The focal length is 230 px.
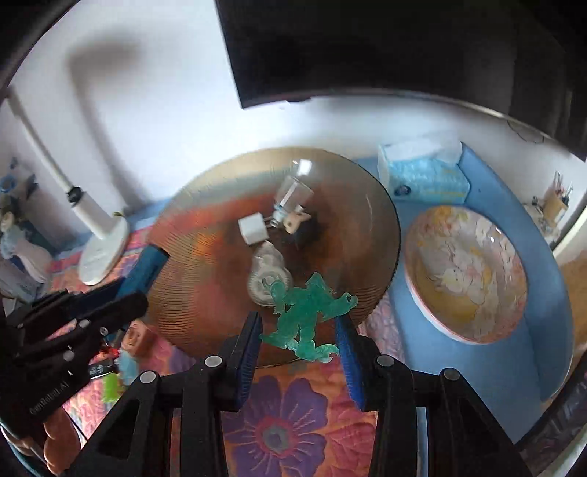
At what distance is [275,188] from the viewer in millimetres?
300

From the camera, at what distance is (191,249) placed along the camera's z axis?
0.878 feet

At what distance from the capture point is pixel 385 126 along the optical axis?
0.314 metres

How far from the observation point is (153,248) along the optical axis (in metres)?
0.140

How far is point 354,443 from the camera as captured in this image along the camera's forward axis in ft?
0.487

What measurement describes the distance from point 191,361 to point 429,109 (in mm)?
513

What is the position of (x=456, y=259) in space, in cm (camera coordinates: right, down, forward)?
(20.5, -0.1, 23.6)

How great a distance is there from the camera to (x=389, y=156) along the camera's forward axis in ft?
0.855

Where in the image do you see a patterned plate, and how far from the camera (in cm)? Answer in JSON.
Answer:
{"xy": [465, 271], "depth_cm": 22.6}

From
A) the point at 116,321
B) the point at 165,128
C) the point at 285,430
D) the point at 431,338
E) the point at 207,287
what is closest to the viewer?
the point at 116,321

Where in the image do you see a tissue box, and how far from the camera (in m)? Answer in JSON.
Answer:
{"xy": [421, 173], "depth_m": 0.265}

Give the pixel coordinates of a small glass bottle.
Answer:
[291, 195]

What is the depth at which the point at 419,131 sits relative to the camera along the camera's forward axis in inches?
12.42

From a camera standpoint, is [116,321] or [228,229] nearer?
[116,321]

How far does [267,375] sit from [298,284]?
101 mm

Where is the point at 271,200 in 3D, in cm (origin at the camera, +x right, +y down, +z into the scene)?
(-3.4, -8.3, 30.7)

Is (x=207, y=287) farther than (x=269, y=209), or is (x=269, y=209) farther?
(x=269, y=209)

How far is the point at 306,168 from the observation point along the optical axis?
0.899 feet

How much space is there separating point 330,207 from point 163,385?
0.811ft

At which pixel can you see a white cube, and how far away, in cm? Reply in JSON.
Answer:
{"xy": [252, 229], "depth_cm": 27.0}

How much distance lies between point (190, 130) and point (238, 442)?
0.424 m

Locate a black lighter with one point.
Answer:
(99, 369)
